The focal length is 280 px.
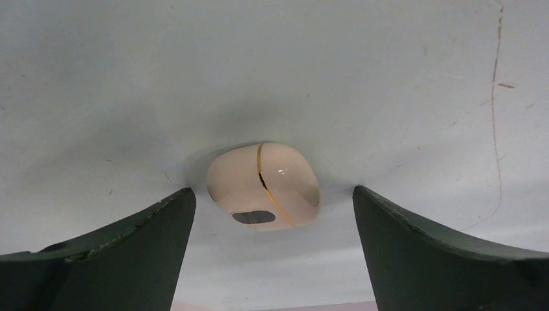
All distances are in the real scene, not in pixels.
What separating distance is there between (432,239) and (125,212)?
0.17 meters

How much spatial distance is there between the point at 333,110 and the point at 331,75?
1.6cm

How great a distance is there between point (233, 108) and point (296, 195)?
4.7cm

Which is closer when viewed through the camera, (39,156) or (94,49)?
(94,49)

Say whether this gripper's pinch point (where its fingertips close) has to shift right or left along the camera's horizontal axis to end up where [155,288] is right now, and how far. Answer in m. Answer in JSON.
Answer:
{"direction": "left", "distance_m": 0.042}

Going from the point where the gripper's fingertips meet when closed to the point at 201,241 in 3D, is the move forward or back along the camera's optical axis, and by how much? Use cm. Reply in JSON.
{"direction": "forward", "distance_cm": 6.3}

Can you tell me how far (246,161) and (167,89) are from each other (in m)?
0.04

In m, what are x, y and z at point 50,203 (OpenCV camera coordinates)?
(-0.134, 0.028, 0.164)

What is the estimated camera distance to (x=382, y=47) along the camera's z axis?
83 millimetres

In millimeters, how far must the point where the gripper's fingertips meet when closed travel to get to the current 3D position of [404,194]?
72

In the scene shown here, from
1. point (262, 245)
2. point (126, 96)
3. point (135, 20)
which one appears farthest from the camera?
point (262, 245)

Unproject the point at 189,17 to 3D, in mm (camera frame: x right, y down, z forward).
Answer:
(-24, -38, 76)

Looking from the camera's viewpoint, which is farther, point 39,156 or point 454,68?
point 39,156

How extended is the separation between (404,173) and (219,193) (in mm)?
90

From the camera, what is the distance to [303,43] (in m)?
0.08

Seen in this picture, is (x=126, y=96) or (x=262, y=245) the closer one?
(x=126, y=96)

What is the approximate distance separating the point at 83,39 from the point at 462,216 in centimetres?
21.1

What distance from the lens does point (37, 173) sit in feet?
0.45

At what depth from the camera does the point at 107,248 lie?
0.239ft

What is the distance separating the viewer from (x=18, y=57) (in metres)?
0.09

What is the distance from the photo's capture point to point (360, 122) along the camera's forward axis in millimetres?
108

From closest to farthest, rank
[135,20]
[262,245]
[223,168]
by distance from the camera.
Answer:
[135,20], [223,168], [262,245]

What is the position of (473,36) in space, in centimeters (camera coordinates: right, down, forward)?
(5.7, -3.4, 8.0)

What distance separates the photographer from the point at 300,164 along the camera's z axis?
0.391ft

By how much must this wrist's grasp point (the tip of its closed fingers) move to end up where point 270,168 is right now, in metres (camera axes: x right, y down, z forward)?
(-0.001, -0.014, -0.037)

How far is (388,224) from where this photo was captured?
0.327 feet

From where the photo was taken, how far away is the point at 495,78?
0.300 feet
